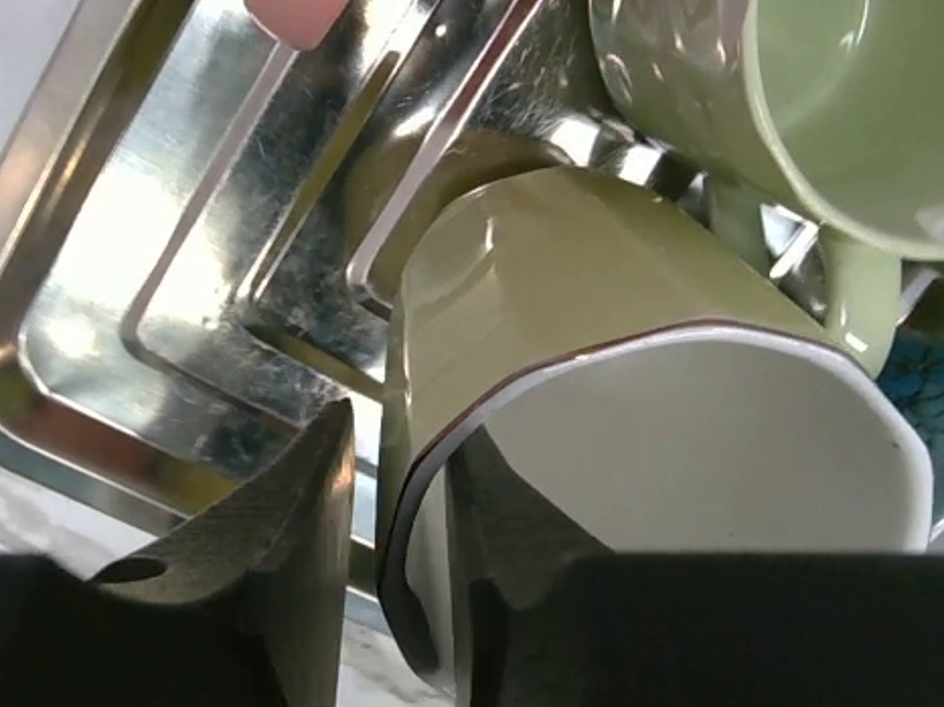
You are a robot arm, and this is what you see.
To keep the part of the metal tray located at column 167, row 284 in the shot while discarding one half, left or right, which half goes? right
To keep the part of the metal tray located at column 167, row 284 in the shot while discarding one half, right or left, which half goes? right
